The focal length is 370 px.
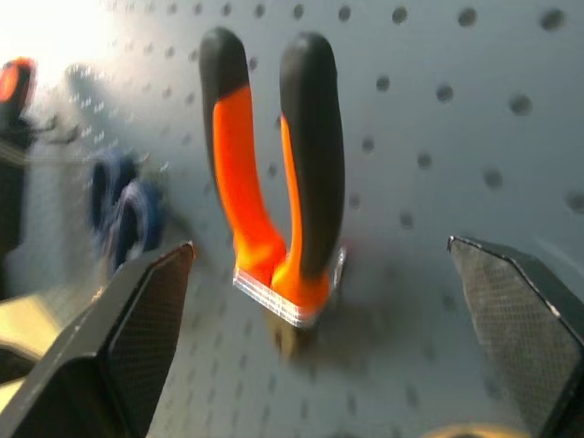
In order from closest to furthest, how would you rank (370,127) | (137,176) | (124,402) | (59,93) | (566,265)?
(124,402) < (566,265) < (370,127) < (137,176) < (59,93)

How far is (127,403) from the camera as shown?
0.064 m

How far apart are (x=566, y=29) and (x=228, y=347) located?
0.717 feet

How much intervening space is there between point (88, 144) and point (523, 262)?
0.348m

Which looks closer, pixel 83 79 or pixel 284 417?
pixel 284 417

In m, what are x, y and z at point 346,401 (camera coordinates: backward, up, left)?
(-0.179, -0.089, -0.027)

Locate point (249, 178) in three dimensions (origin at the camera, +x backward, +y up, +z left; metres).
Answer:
(-0.126, 0.014, 0.014)

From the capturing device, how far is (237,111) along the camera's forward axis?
105 mm

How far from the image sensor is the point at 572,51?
0.362ft

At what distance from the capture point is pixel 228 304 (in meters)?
0.223

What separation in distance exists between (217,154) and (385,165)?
6.9 cm

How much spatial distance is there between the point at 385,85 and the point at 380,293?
0.085 meters

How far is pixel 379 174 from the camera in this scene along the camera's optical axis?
15.2cm

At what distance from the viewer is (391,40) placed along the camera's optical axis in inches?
5.56

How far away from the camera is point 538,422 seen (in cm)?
6.7

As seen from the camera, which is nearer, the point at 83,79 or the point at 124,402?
the point at 124,402

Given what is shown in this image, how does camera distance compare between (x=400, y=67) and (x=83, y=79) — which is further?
(x=83, y=79)

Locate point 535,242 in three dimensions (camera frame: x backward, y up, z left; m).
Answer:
(-0.125, -0.008, -0.083)

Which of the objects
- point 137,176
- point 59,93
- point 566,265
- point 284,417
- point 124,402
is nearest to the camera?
point 124,402

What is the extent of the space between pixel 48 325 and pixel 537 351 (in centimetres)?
52.1

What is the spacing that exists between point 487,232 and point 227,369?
0.578 ft

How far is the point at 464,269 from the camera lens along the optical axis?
0.324 feet

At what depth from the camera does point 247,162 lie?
123mm
